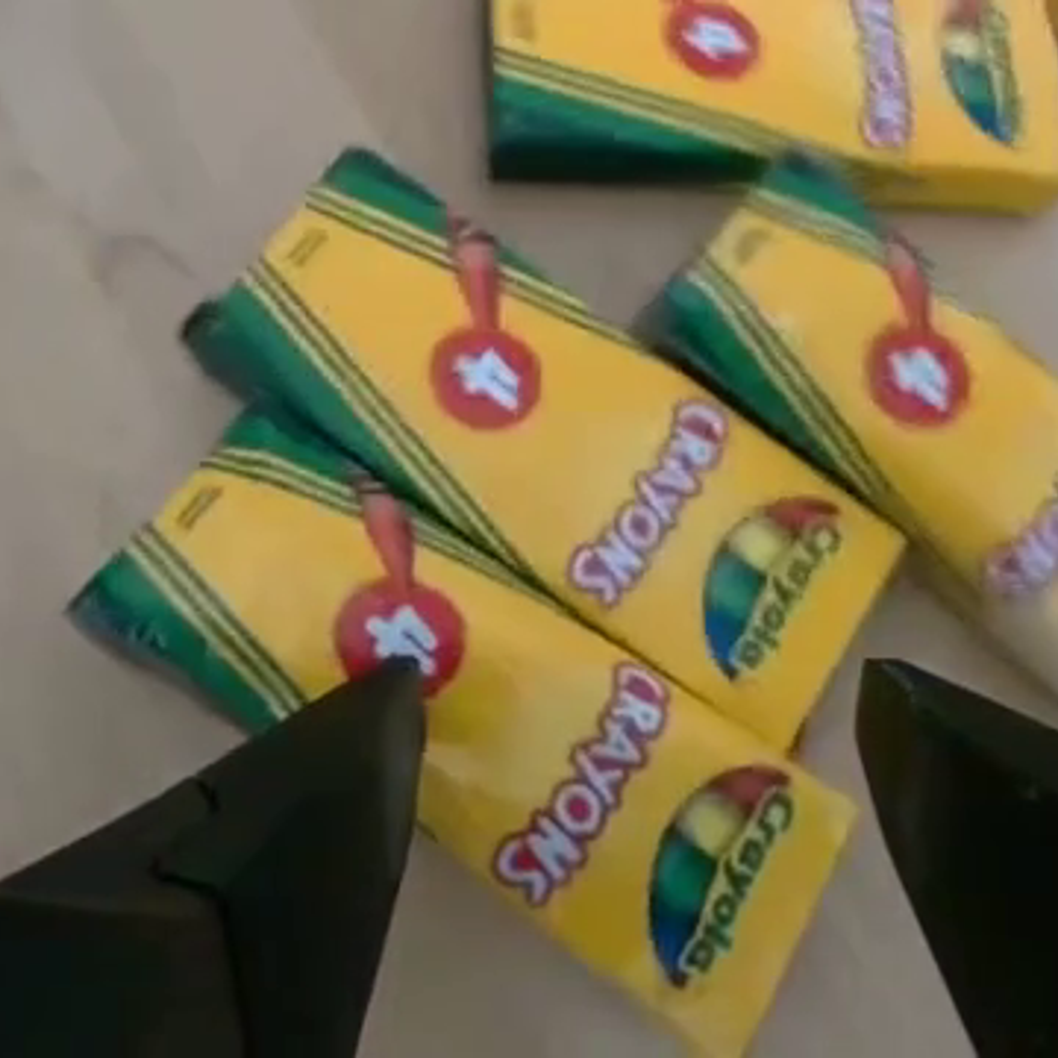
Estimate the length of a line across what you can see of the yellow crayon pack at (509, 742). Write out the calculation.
True size ≈ 9.6 cm
Edge pixels: (165, 506), (797, 940)
Size in the image = √((797 − 165)² + (940 − 506)²) = 767 px
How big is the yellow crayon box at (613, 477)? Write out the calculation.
True size ≈ 9.5 cm
Edge pixels: (267, 247), (851, 636)
Size in the image = √((851 − 267)² + (636 − 247)²) = 702 px
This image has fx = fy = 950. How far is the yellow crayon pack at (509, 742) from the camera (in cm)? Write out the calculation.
Distance from the camera = focal length × true size / size in the image = 950 × 9.6 / 767 = 11.9 cm
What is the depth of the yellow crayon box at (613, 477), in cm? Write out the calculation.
Distance from the camera = focal length × true size / size in the image = 950 × 9.5 / 702 = 12.9 cm
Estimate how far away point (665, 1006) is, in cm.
11.7
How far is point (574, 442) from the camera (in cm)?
12.9
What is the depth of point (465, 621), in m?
0.119
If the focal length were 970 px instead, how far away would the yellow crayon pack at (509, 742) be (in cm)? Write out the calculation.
Distance from the camera = focal length × true size / size in the image = 970 × 9.6 / 767 = 12.1 cm
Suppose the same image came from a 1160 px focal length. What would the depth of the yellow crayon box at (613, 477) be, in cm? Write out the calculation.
Distance from the camera = focal length × true size / size in the image = 1160 × 9.5 / 702 = 15.7 cm
